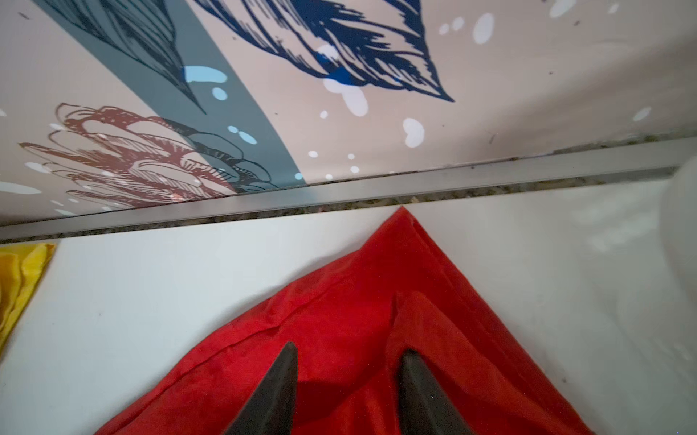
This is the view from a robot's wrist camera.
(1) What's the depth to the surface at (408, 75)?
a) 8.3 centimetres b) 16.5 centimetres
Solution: b
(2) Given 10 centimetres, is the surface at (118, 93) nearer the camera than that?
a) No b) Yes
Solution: a
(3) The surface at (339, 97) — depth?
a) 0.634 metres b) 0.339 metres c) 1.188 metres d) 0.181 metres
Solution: d
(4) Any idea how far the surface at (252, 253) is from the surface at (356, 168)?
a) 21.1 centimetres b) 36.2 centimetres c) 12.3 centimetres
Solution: c
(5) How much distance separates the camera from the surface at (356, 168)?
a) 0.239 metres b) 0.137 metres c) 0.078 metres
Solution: a
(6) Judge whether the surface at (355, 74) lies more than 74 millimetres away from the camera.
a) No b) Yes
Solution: b
